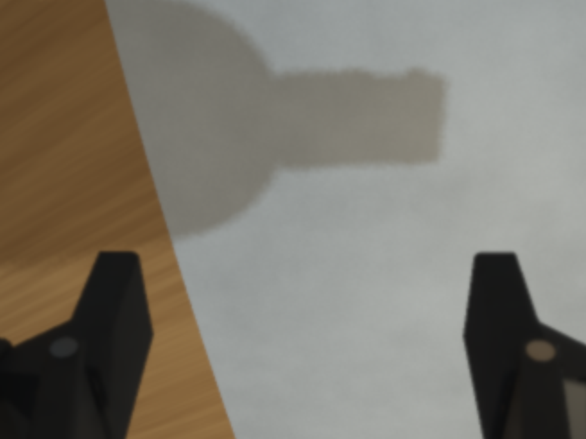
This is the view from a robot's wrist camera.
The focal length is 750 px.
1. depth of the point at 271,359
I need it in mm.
The point at 271,359 sits about 274 mm away.
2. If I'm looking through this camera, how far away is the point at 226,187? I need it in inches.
Its depth is about 9 in.
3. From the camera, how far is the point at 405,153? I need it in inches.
That's 9 in.
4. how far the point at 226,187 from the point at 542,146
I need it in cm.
The distance is about 10 cm.
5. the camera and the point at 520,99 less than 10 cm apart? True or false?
false
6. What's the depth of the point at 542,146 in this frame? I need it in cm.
The depth is 22 cm.
